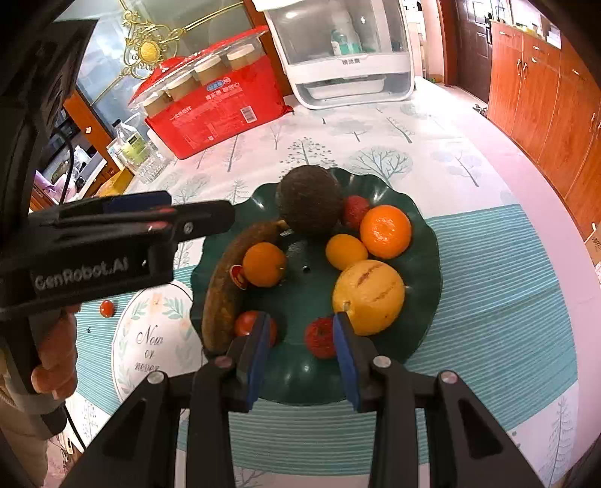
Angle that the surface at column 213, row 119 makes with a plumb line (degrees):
7
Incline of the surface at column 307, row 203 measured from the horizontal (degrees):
52
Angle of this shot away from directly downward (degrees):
37
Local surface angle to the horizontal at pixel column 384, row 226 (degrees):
18
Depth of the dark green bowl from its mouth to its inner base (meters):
0.019
